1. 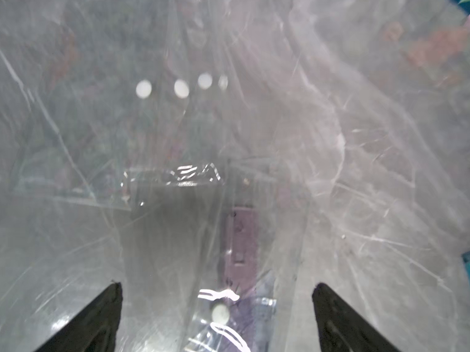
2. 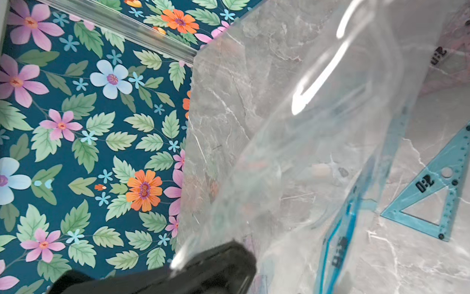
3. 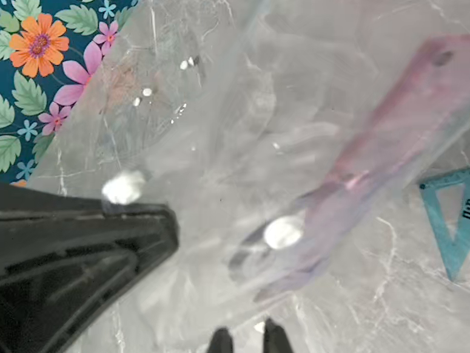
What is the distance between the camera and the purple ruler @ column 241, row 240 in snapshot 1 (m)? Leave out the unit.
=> 0.170
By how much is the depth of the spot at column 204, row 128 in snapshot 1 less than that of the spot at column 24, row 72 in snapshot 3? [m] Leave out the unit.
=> 0.516
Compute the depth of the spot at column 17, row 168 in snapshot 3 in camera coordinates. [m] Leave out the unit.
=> 0.743
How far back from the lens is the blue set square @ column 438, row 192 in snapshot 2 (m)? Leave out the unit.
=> 0.216
